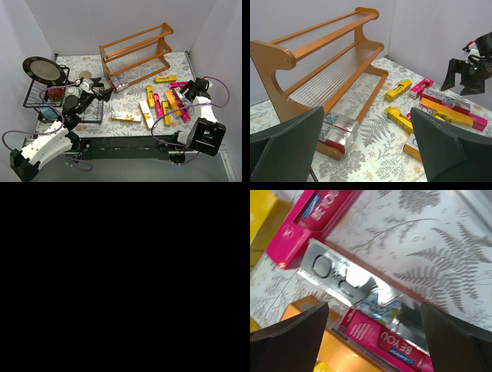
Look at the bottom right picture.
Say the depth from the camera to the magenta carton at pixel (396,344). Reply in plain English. The camera's distance to the magenta carton at pixel (396,344) comes out to 20 centimetres.
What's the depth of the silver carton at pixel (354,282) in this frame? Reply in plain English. The camera depth at the silver carton at pixel (354,282) is 19 centimetres.
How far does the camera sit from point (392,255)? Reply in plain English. Point (392,255) sits 21 centimetres from the camera.
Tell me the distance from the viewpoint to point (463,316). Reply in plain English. The range from the camera to point (463,316) is 20 centimetres.
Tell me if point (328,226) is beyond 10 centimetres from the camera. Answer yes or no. Yes
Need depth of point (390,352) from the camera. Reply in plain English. Point (390,352) has a depth from the camera of 20 centimetres.
